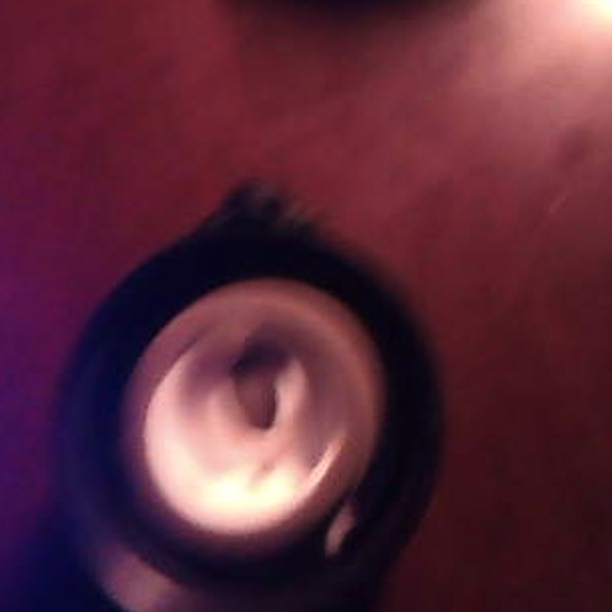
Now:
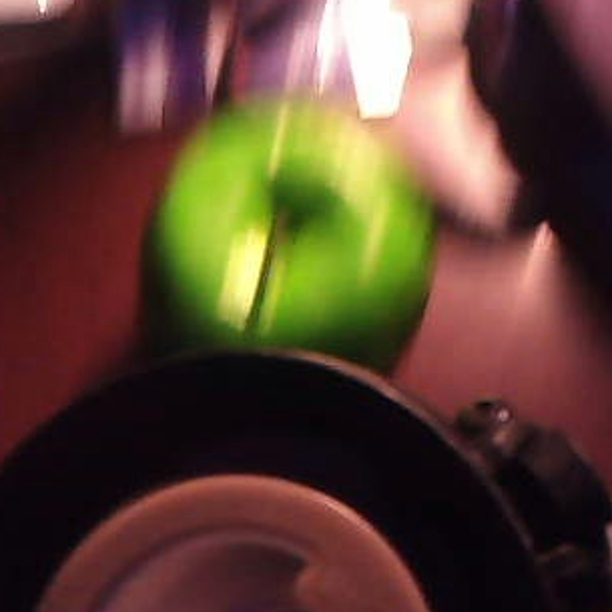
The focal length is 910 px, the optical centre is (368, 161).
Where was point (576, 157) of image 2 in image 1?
out of view
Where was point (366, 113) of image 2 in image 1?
out of view
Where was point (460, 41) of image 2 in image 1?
out of view
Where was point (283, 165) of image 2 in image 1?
out of view
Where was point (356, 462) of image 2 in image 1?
moved
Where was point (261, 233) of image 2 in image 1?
out of view
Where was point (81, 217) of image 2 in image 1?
out of view
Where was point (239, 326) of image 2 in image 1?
out of view
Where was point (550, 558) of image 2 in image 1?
on the gripper
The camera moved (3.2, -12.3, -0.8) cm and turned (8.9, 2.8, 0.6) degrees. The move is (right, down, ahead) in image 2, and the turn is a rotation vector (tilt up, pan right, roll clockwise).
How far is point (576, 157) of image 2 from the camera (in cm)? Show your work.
Match in image 1: out of view, so can't triangulate
Depth by eye ~ 32.3 cm
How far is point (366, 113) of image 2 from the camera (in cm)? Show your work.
Match in image 1: out of view, so can't triangulate
Depth by eye ~ 33.6 cm
